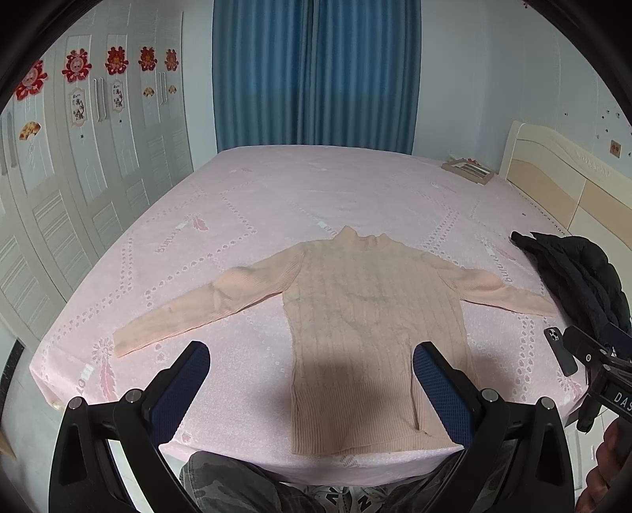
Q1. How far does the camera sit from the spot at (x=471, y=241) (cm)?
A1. Roughly 66.8 cm.

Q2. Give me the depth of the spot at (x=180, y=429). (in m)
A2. I'd say 0.263 m.

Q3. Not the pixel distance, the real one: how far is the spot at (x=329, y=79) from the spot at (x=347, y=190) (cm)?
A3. About 147.3 cm.

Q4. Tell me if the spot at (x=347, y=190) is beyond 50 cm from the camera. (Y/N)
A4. Y.

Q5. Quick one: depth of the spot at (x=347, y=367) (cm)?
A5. Maybe 36.0 cm.

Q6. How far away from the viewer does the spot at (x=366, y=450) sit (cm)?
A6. Maybe 25.8 cm.

